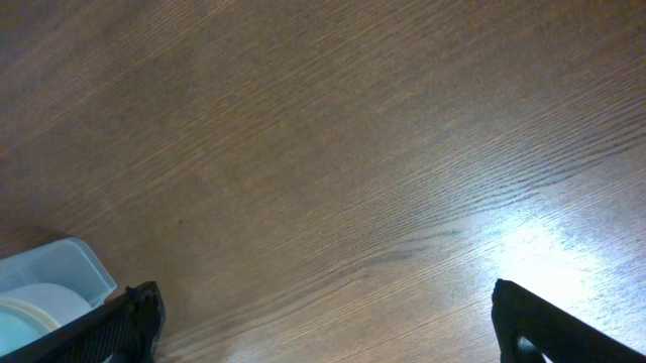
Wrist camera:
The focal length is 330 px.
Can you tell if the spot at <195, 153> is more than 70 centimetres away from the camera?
no
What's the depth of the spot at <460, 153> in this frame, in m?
Roughly 0.287 metres from the viewpoint.
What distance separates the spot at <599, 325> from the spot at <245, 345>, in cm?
The distance is about 34.8 centimetres.
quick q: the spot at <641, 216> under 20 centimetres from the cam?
no
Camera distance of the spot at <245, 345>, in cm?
That's 34.0 centimetres.
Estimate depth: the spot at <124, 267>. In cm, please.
It's 33.0 centimetres away.
